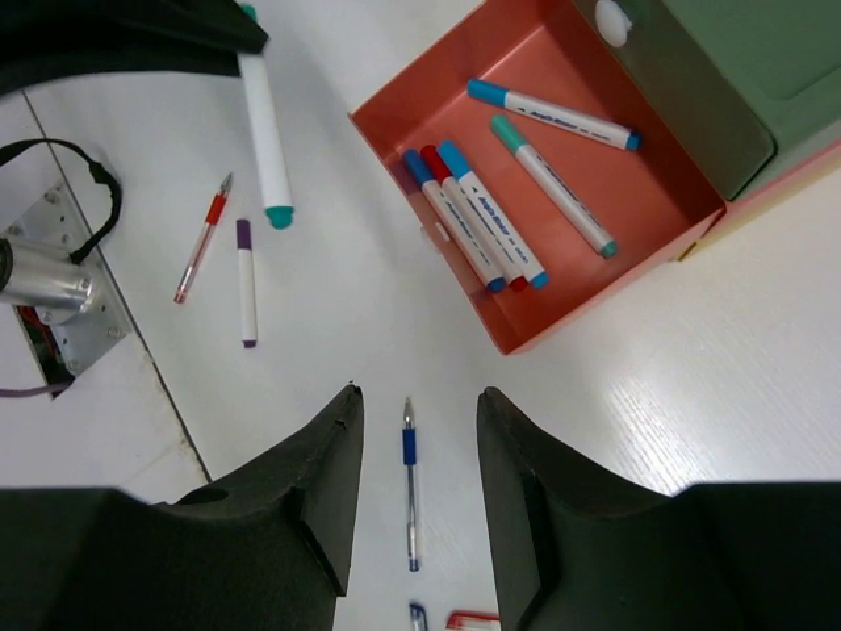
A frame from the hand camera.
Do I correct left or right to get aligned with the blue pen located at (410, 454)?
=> left
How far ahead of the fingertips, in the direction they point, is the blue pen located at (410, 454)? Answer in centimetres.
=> 11.4 centimetres
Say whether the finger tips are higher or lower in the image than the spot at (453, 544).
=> higher
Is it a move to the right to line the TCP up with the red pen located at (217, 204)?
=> no
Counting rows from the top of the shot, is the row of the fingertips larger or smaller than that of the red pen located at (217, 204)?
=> larger
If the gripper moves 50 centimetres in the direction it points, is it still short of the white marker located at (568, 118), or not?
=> no
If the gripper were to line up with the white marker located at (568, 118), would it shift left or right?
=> right
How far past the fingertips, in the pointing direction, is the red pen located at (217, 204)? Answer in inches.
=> 13.2 inches
